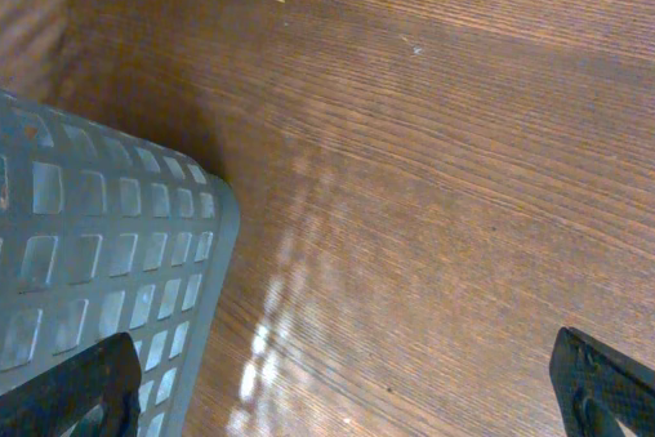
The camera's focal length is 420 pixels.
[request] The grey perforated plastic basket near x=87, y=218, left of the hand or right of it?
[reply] left
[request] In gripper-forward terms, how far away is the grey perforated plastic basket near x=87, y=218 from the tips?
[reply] roughly 0.105 metres
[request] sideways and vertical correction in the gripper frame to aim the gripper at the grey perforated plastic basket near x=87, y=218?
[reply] left by 0.124 metres, down by 0.021 metres
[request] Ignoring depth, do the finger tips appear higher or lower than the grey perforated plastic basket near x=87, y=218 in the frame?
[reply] lower
